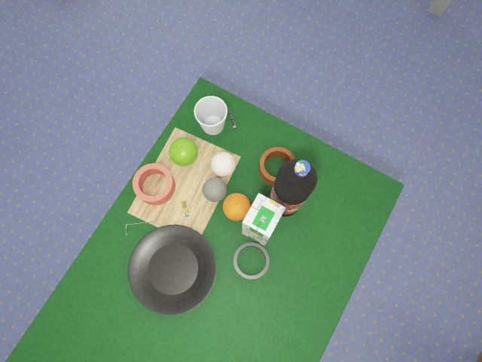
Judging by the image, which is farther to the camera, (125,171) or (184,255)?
(125,171)

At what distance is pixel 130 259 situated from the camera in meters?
0.979

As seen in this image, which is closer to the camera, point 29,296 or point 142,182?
point 142,182

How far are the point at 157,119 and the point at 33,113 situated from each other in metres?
0.586

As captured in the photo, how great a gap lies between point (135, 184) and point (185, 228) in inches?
7.07

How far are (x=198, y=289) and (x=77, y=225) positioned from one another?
902 mm

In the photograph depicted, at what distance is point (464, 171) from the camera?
5.583 feet

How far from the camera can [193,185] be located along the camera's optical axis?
105.1 centimetres

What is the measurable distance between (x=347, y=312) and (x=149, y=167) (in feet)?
3.406

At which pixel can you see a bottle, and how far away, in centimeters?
(294,185), 77.9 centimeters

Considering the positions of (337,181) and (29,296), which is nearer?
(337,181)

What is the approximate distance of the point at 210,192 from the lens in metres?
0.982

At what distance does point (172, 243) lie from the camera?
100.4cm

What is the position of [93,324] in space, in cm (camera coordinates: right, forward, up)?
(-37.4, 95.4, -36.5)

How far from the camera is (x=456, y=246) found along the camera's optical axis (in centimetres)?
161.2

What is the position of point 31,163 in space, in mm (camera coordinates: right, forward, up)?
(-954, 1708, 81)

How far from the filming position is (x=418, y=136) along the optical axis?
174.6 cm

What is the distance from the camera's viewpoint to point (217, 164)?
3.281ft
